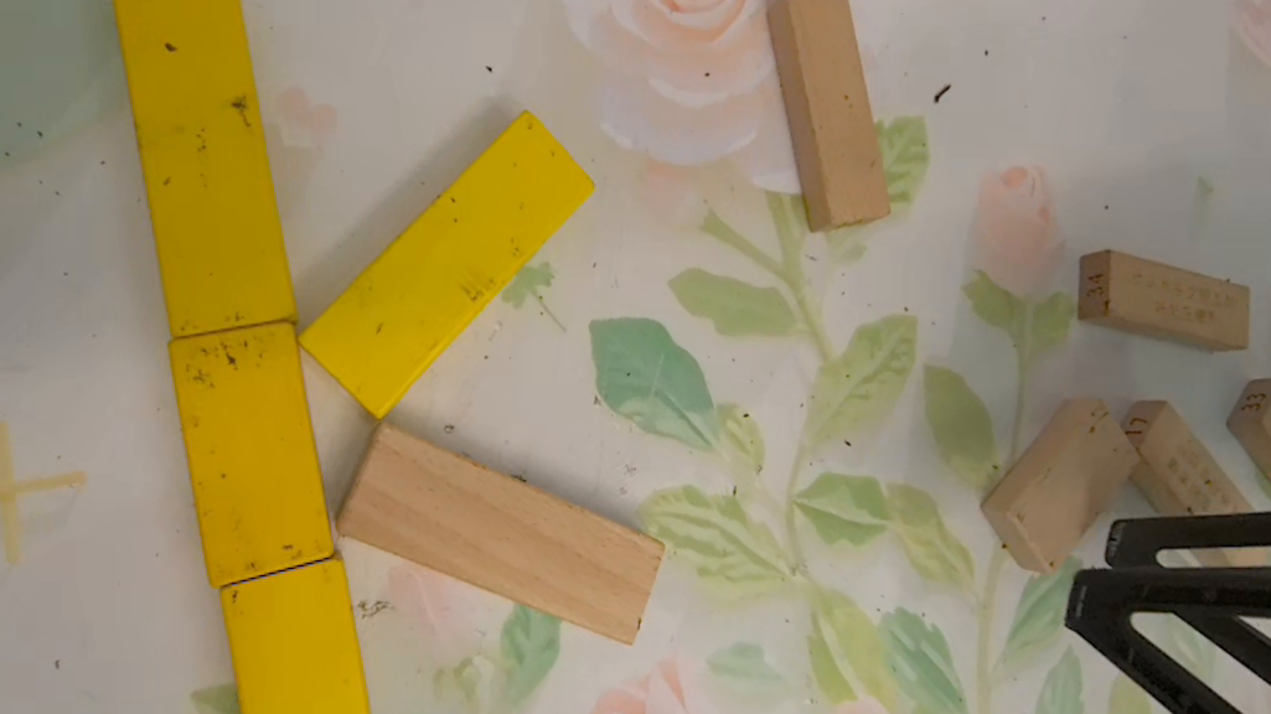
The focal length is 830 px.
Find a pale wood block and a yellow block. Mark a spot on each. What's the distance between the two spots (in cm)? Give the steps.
Pale wood block: at (451, 515), depth: about 22.7 cm
Yellow block: at (476, 236), depth: about 23.7 cm
Difference across the image: about 7.2 cm
Depth difference = 23.7 - 22.7 = 1.0 cm
Total distance = sqrt(difference across the image^2 + depth difference^2) = sqrt(7.2^2 + 1.0^2) = 7.3 cm
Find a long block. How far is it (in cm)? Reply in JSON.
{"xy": [187, 76], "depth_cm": 21.5}
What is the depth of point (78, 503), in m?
0.211
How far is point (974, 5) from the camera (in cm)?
32.5
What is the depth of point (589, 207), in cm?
26.4
